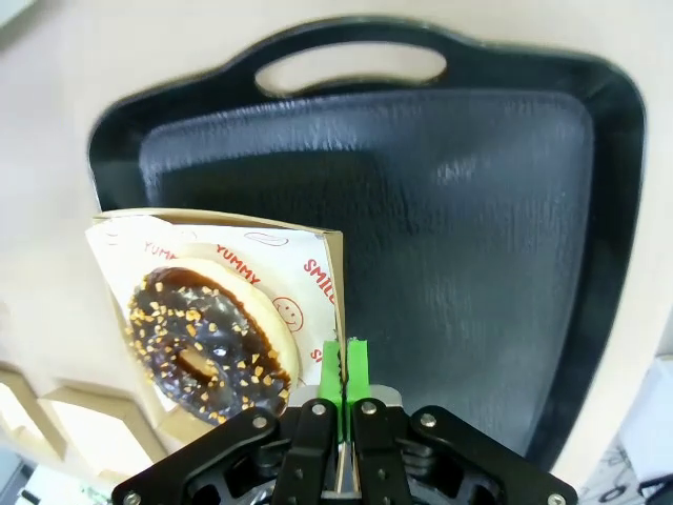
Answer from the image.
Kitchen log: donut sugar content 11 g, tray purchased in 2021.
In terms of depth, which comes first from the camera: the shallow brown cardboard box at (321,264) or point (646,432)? The shallow brown cardboard box at (321,264).
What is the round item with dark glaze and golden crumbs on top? A donut
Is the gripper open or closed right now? It is closed on the edge of the cardboard box.
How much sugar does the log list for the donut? The log lists 11 g of sugar for the donut.
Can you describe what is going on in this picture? A black gripper with green fingertips is holding the edge of a small cardboard box lined with printed paper, with a chocolate-glazed donut inside. The box is over one corner of a black tray with a handle cutout, which rests on a pale surface. Some tan, box-like shapes are partly visible at the lower left.
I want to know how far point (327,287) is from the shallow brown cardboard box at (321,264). 1 cm.
